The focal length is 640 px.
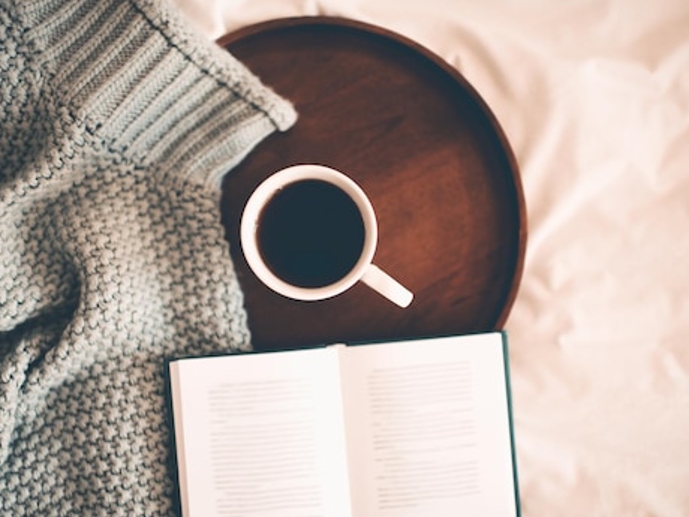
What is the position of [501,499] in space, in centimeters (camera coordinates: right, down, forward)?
(16, 24, 64)

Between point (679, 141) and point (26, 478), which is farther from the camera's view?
point (679, 141)

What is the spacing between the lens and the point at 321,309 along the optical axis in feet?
2.06

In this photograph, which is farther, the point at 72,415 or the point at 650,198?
the point at 650,198

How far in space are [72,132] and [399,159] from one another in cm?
31

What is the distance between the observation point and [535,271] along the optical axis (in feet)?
2.43

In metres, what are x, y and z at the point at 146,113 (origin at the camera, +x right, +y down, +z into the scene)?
(-0.19, -0.14, 0.62)

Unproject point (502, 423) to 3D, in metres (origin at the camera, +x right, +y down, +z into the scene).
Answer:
(0.16, 0.17, 0.64)

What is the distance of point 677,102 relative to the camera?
2.46ft

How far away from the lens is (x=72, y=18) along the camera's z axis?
2.02ft

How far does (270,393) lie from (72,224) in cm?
25

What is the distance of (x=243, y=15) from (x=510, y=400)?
0.50 metres

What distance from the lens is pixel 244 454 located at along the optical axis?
61 cm

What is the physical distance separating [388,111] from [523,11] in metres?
0.24

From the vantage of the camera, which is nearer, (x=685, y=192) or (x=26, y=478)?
(x=26, y=478)

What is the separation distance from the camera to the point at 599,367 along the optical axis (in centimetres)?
74

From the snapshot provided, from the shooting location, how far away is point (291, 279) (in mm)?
581

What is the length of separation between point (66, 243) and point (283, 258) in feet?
0.68

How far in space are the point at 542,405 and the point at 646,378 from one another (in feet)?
0.40

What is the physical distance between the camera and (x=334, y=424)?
0.62 meters

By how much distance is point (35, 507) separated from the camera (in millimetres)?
585
